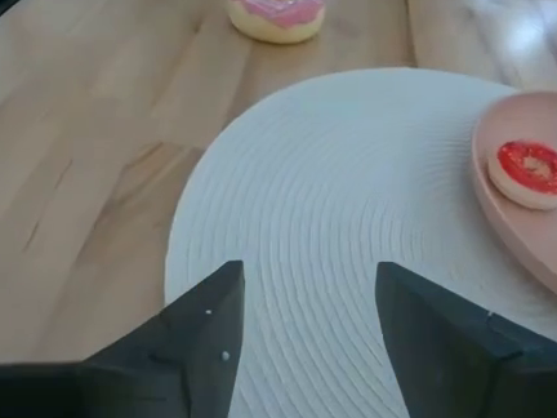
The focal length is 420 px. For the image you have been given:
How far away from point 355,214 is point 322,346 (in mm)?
79

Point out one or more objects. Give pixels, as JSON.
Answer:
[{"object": "red rings", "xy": [533, 170]}]

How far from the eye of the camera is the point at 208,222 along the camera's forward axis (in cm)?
21.6

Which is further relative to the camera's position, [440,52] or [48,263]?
[440,52]

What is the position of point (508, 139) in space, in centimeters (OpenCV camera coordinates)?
(15.2, -4.5, 27.6)

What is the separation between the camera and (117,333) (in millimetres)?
177

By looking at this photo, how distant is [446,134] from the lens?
290 mm

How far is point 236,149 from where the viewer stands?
0.253 m

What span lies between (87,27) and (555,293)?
35.7 centimetres

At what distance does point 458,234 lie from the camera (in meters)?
0.234

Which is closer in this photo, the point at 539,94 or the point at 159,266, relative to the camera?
the point at 159,266

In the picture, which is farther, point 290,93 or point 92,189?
point 290,93

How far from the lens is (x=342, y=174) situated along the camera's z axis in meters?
0.251

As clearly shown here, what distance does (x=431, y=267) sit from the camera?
21.7 cm

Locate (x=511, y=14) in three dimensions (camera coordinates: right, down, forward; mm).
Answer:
(245, -204, 438)

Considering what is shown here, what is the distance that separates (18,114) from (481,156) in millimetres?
283

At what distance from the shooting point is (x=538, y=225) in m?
0.238

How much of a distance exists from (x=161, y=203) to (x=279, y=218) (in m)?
0.063
